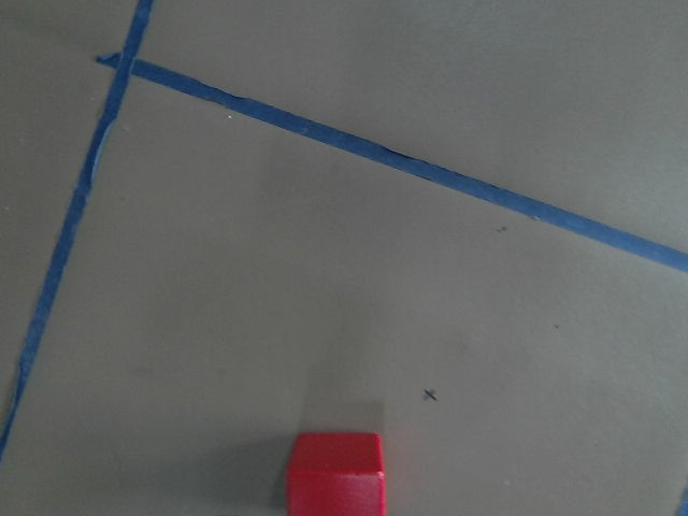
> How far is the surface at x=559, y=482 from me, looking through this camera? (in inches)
11.7 in
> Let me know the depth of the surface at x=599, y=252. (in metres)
0.292 m
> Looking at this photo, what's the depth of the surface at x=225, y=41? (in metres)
0.294 m
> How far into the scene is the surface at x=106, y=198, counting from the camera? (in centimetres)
29.7 cm
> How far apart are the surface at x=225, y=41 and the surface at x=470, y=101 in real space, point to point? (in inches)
5.9 in
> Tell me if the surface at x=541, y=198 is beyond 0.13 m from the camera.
yes
